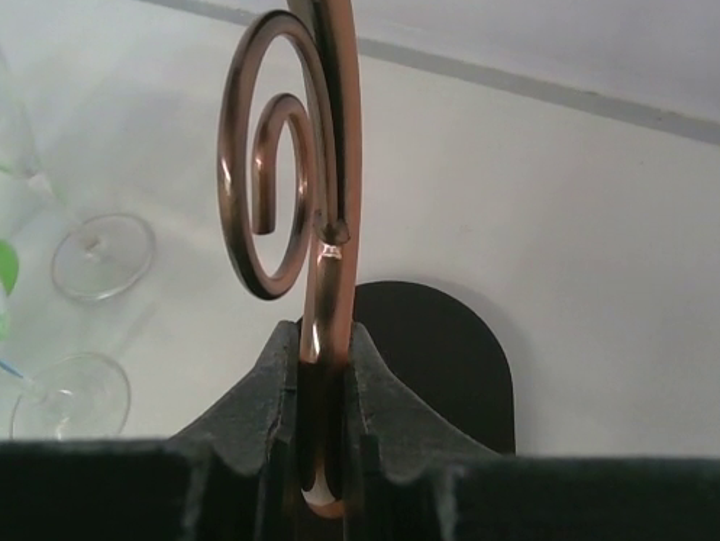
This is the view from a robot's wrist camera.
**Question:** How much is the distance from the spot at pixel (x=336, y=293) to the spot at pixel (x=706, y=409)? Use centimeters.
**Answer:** Looks like 24.5 cm.

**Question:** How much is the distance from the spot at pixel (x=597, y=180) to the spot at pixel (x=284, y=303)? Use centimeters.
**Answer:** Looks like 20.8 cm.

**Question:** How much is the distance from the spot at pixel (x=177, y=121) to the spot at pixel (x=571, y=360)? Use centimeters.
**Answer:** Looks like 32.4 cm.

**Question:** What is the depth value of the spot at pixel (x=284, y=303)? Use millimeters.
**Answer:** Depth: 332 mm.

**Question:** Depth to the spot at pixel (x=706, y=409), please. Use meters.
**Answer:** I'd say 0.279 m.

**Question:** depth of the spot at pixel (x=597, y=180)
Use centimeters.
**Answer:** 35.9 cm, roughly.

